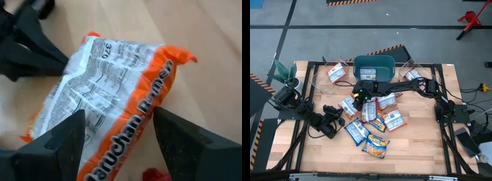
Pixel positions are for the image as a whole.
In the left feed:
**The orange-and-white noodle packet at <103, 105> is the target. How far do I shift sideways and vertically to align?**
Approximately 1.1 cm left and 0.5 cm up.

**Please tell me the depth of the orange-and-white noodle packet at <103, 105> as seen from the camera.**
Its depth is about 11.8 cm.

